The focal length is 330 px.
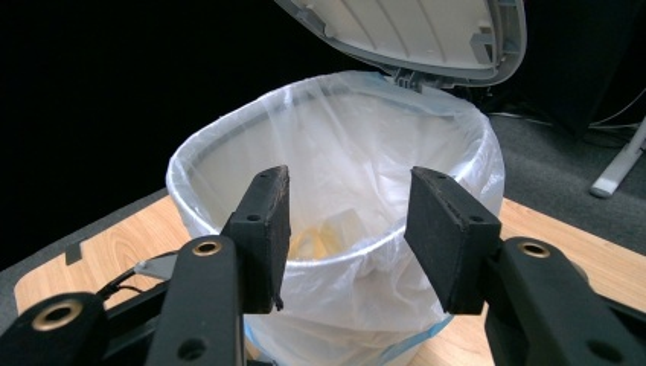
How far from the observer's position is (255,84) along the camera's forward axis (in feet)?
4.222

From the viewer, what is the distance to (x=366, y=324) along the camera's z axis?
0.558 ft

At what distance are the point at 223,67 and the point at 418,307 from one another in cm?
117.3

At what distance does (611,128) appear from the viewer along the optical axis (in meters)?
1.586

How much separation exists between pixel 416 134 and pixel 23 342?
27.4cm

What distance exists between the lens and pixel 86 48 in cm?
92.4

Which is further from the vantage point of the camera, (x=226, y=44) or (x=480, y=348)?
(x=226, y=44)

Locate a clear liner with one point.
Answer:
[358, 138]

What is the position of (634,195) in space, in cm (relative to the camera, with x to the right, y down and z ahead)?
(122.5, 5.2, 129.1)

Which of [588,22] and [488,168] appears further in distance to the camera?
[588,22]

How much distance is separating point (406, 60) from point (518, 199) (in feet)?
4.374

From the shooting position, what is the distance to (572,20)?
1347 mm

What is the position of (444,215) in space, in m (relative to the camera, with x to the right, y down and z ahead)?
(0.030, 0.008, 0.082)

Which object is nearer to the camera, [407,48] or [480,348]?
[407,48]

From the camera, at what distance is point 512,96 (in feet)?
6.144

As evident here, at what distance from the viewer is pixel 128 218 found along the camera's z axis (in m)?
0.567

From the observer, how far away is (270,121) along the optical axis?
302 mm

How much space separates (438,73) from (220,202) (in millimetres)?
201
